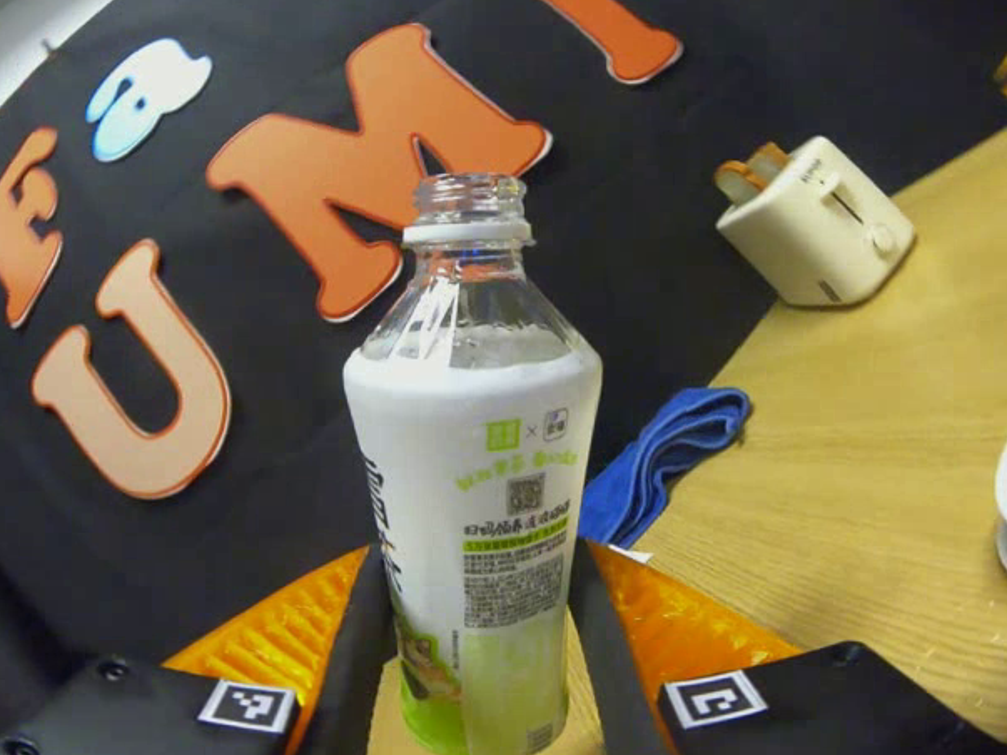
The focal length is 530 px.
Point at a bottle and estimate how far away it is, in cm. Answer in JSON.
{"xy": [476, 366], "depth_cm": 9.5}
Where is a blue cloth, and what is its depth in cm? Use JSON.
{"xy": [692, 428], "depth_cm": 45.8}
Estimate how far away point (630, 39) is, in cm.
65.7
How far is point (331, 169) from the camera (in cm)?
59.5
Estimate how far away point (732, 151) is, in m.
0.643
